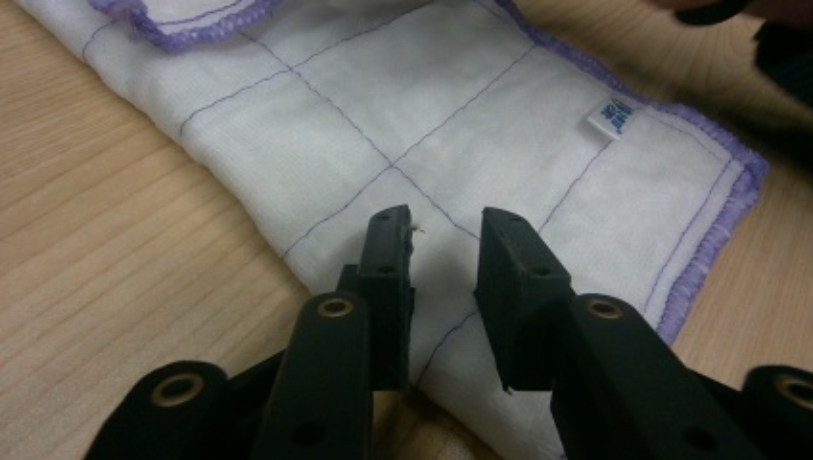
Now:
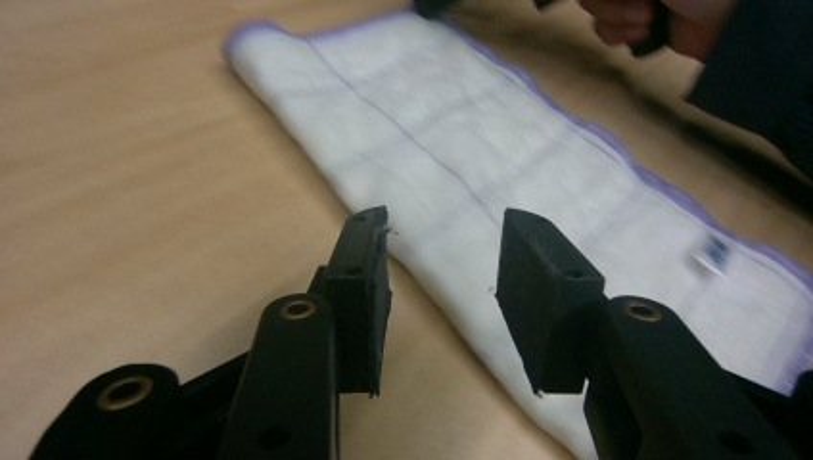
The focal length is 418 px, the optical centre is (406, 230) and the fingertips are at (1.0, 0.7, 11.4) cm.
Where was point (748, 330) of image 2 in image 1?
[651, 204]
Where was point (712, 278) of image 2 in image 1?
[607, 143]
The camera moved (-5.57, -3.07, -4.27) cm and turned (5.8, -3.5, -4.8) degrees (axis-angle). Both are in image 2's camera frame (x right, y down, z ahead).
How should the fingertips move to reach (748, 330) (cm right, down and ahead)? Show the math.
In image 1: (651, 204)
Lens distortion: small
Without the rotation = (651, 204) rotated by (-5.8, 3.5, 4.8) degrees = (687, 269)
Disparity in x = 687 − 748 = -61 px
Pixels from centre = 687 − 406 = 281 px
Depth = (focal length × move right − pixels from centre × move ahead) ÷ disparity = (418 × (-5.57) − 281 × (-4.27)) ÷ (-61) = (-2328.26 − (-1199.87)) ÷ (-61) = -1128.39 ÷ (-61) = 18.5 cm
Right of the camera ≈ 15.3 cm
Down from the camera ≈ 4.5 cm
Offset = (right, down, depth) − fingertips = (15.3, 4.5, 18.5) − (1.0, 0.7, 11.4) = (14.3, 3.8, 7.1) cm
Between the fingers? no
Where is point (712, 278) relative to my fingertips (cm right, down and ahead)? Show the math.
In image 1: (607, 143)
Lens distortion: small
Without the rotation = (607, 143) rotated by (-5.8, 3.5, 4.8) degrees = (641, 203)
Disparity in y = 203 − 278 = -75 px
Pixels from centre = 203 − 230 = -27 px
Depth = (focal length × move down − pixels from centre × move ahead) ÷ disparity = (418 × (-3.07) − (-27) × (-4.27)) ÷ (-75) = (-1283.26 − 115.29) ÷ (-75) = -1398.55 ÷ (-75) = 18.6 cm
Right of the camera = (x − centre x) × depth ÷ focal length = (712 − 406) × 18.6 ÷ 418 = 13.6 cm
Down from the camera = (y − centre y) × depth ÷ focal length = (278 − 230) × 18.6 ÷ 418 = 2.1 cm
Offset = (right, down, depth) − fingertips = (13.6, 2.1, 18.6) − (1.0, 0.7, 11.4) = (12.6, 1.4, 7.2) cm
Between the fingers? no
